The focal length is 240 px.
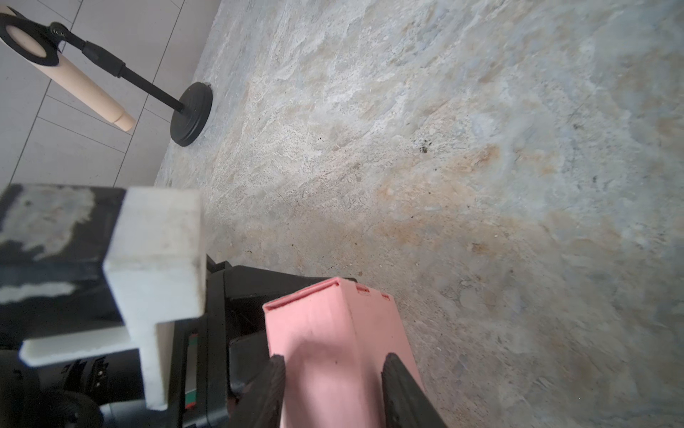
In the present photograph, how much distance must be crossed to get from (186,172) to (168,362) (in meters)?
0.398

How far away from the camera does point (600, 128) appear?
0.141 metres

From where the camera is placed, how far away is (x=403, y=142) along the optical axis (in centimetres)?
20.8

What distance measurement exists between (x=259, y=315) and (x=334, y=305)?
0.232ft

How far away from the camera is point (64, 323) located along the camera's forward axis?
0.209ft

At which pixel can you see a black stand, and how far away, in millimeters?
[192, 111], 427 millimeters

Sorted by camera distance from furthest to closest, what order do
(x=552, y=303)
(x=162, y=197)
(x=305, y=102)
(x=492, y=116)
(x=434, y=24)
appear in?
(x=305, y=102)
(x=434, y=24)
(x=492, y=116)
(x=552, y=303)
(x=162, y=197)

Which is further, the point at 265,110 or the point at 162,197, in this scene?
the point at 265,110

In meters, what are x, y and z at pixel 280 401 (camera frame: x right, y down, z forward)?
(-0.017, 0.055, 0.083)

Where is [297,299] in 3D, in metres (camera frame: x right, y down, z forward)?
(-0.014, 0.028, 0.104)

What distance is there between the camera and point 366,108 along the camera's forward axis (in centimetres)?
23.9

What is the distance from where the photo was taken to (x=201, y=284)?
0.072m

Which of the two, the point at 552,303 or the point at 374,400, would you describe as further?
the point at 552,303

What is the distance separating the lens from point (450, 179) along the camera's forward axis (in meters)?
0.180

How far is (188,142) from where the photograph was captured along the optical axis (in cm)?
43.8

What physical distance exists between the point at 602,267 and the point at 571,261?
0.012 m

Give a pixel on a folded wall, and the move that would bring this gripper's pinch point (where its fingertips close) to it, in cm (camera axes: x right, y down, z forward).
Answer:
(321, 325), offset (-0.2, -1.5, 0.0)

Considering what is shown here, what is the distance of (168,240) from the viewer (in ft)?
0.217

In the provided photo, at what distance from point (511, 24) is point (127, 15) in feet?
2.119
